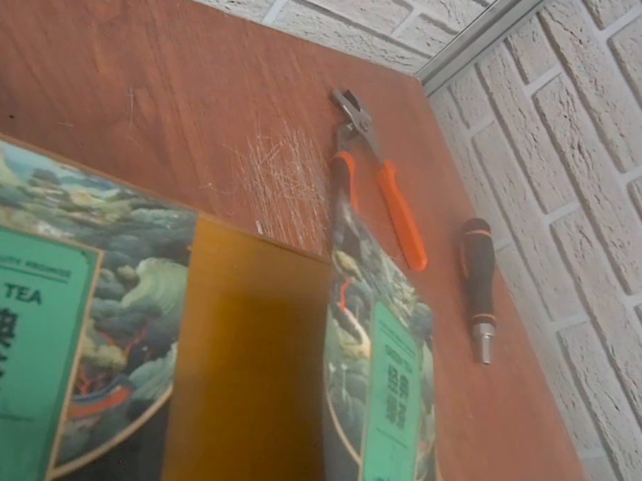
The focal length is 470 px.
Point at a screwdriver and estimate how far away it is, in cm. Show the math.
Location: (477, 243)
Edges: (477, 218), (479, 362)
Size in pixels = sqrt((479 - 477)^2 + (362 - 218)^2) = 144 px
Physical size ≈ 14.5 cm
Depth = focal length * physical size / size in pixels = 470 * 14.5 / 144 = 47.3 cm
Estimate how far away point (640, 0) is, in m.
0.509
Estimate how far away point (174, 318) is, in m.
0.113
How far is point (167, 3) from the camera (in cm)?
37.6
